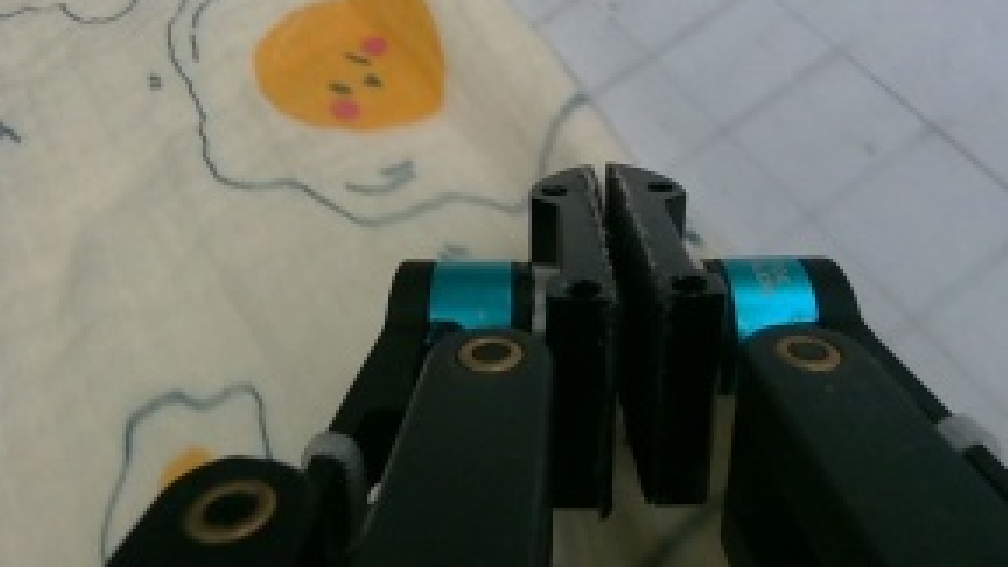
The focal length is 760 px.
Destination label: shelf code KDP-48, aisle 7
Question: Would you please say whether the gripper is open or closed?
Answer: The gripper is nearly closed, with only a narrow gap between its jaws.

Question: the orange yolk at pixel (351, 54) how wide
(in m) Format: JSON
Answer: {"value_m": 0.033}

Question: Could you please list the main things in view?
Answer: Black gripper, patterned cloth, pale lined surface

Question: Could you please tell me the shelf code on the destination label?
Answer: KDP-48

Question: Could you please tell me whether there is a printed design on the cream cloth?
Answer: Yes, the cream cloth has a printed design on it.

